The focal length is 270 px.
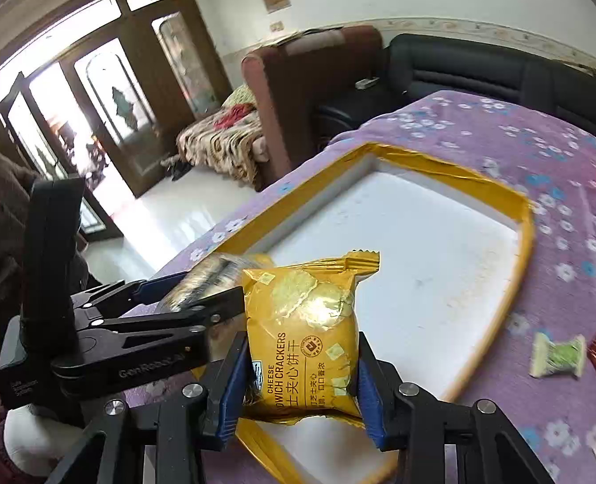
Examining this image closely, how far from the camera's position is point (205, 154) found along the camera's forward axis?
2.104m

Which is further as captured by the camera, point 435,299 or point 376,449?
point 435,299

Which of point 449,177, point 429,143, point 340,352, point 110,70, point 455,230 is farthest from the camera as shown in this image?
point 110,70

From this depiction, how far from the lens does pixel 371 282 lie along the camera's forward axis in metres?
0.233

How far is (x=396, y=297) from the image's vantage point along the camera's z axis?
0.709 ft

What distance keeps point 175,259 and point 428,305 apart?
0.958 ft

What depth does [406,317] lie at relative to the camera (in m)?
0.201

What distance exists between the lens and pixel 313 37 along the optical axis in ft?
3.655

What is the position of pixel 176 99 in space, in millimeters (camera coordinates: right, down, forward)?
(-1336, -1622, 2527)

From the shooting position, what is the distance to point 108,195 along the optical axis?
270.6 centimetres

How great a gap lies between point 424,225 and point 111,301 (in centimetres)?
29.4

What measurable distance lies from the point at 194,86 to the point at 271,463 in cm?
341.2

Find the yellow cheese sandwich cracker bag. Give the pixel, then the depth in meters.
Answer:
[304, 335], 0.087 meters

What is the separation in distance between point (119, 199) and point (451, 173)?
339.0 cm

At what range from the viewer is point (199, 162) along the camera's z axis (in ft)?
7.566

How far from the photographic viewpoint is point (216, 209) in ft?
6.279

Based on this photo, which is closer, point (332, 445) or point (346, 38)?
point (332, 445)

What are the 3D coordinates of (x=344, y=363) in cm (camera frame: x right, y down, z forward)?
(1.5, 4.0, 8.3)
